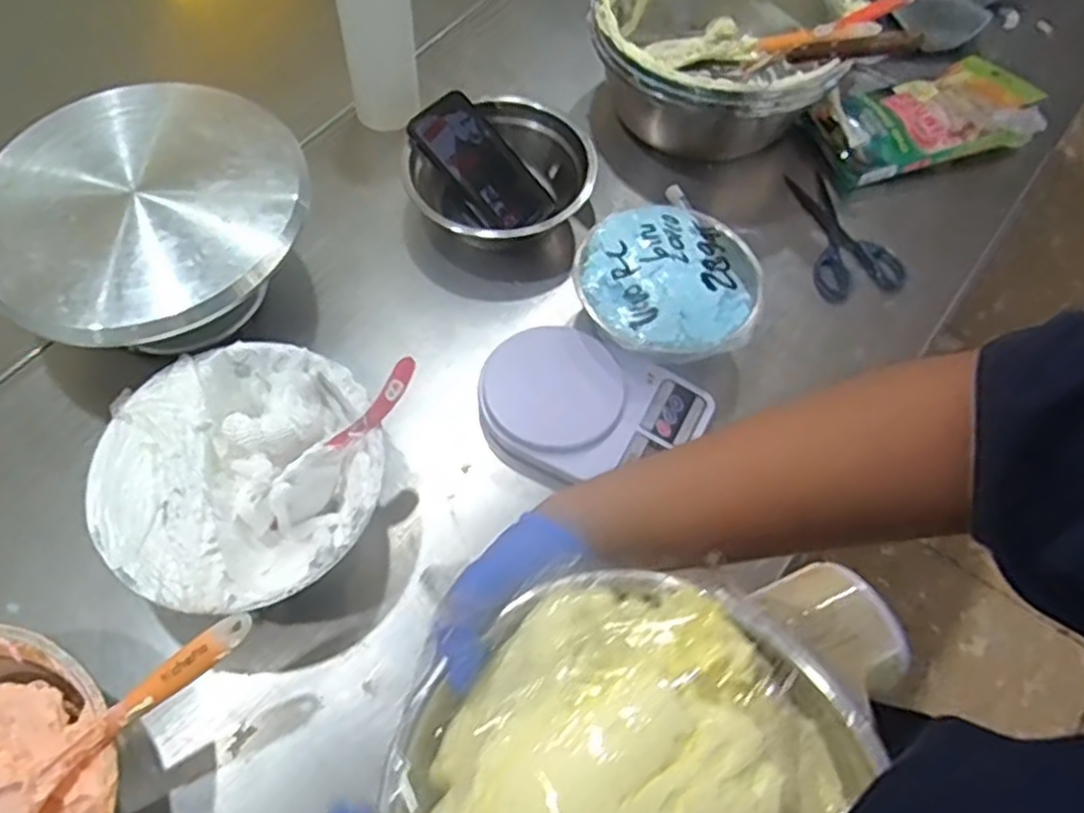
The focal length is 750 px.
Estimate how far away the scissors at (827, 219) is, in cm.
79.9
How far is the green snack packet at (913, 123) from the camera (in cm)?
83.2
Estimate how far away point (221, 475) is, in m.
0.566
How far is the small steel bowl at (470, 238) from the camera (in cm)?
79.5
